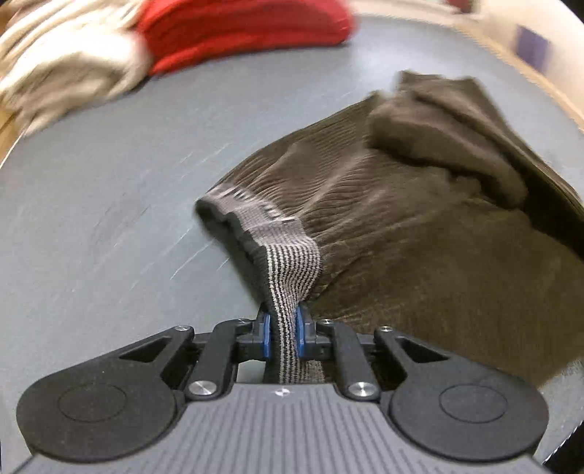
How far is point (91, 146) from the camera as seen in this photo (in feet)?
1.439

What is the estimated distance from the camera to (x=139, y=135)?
0.430 m

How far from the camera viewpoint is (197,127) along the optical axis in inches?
16.60

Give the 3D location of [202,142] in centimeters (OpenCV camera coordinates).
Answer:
(-14.1, -16.1, 39.7)

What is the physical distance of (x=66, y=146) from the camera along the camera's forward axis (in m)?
0.460

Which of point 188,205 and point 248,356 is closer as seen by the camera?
point 248,356

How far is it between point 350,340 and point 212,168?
1.094 ft

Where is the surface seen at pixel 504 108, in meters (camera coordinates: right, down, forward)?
(0.532, -0.338, 0.456)

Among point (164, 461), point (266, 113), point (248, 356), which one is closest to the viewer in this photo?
point (164, 461)

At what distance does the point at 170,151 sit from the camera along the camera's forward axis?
0.394 metres

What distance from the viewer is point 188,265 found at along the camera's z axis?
285mm

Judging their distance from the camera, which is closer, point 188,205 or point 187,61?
point 188,205

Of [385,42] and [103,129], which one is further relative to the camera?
[385,42]

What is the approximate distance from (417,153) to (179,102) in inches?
18.48

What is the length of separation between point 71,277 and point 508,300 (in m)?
0.522

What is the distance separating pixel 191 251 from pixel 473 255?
304mm

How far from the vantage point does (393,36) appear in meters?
0.695

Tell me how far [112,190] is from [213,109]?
233mm

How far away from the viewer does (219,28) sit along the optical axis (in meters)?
0.501

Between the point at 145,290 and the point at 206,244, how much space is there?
90 mm

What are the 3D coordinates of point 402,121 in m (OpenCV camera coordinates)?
(0.130, -0.144, 0.279)

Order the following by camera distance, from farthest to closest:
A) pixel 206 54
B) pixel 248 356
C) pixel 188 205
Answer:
1. pixel 206 54
2. pixel 188 205
3. pixel 248 356

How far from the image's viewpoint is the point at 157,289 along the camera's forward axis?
271mm
